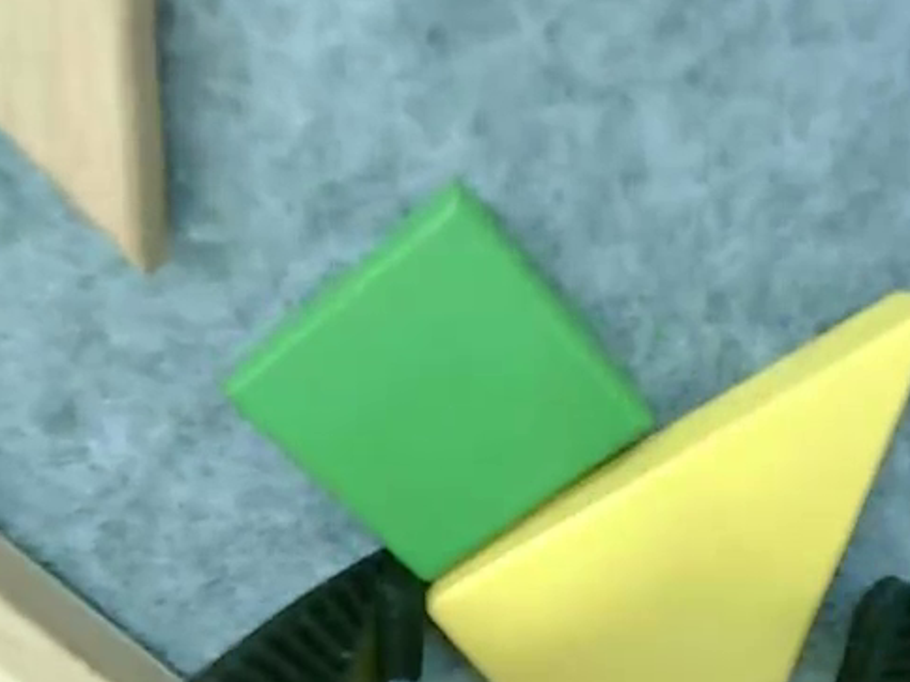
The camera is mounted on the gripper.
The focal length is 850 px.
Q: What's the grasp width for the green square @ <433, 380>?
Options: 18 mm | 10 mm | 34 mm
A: 34 mm
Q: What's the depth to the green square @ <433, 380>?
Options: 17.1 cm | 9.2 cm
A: 9.2 cm
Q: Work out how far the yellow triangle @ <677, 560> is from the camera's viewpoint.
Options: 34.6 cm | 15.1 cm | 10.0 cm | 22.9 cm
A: 10.0 cm
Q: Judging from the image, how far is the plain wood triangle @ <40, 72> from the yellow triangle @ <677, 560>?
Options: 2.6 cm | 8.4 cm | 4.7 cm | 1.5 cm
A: 8.4 cm
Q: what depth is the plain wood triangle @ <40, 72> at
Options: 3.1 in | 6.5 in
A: 3.1 in
